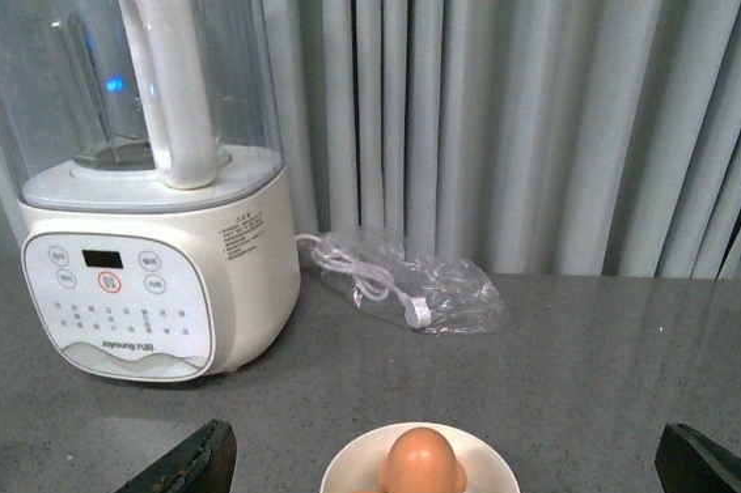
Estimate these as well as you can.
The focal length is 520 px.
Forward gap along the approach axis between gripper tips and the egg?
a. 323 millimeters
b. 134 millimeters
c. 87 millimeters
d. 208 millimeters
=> b. 134 millimeters
